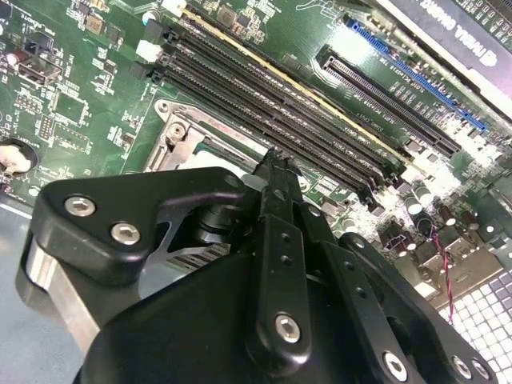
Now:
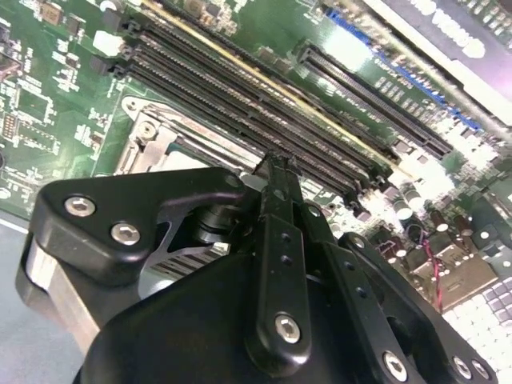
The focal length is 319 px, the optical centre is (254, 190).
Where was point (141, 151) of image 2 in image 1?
[170, 151]
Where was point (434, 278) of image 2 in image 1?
[442, 271]
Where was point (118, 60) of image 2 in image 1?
[155, 66]
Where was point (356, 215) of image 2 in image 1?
[370, 210]
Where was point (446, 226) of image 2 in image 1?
[453, 221]
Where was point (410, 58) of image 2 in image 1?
[432, 66]
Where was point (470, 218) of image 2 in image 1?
[475, 214]
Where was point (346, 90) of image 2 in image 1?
[364, 94]
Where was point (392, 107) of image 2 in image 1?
[405, 109]
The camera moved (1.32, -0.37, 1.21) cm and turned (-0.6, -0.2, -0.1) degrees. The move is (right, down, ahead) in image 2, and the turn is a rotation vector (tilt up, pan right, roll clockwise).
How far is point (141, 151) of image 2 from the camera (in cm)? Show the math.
Same point in image 1: (170, 151)
Lens distortion: small
With the camera's turn undone = (170, 151) rotated by (0.6, 0.2, 0.1) degrees = (171, 147)
Parallax in x = 171 - 141 = 30 px
Pixels from centre = 171 - 254 = -83 px
Depth = (focal length * move right - pixels from centre * move ahead) / parallax = (319 * 1.32 - (-83) * 1.21) / 30 = (421.08 - (-100.43)) / 30 = 521.51 / 30 = 17.4 cm
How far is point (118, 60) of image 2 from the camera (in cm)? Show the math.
Same point in image 1: (155, 66)
Lens distortion: small
With the camera's turn undone = (155, 66) rotated by (0.6, 0.2, 0.1) degrees = (156, 62)
Parallax in x = 156 - 118 = 38 px
Pixels from centre = 156 - 254 = -98 px
Depth = (focal length * move right - pixels from centre * move ahead) / parallax = (319 * 1.32 - (-98) * 1.21) / 38 = (421.08 - (-118.58)) / 38 = 539.66 / 38 = 14.2 cm
